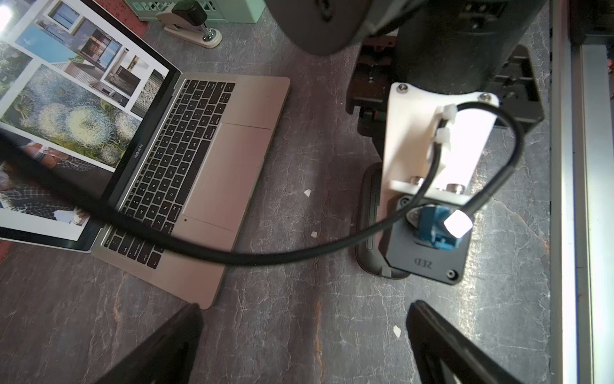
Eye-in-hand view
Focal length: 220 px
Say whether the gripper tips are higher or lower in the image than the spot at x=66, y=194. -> lower
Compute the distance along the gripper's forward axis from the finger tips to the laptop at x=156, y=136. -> roughly 0.28 m
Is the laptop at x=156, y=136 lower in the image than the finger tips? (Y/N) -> N
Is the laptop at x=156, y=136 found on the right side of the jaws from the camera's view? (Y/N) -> N
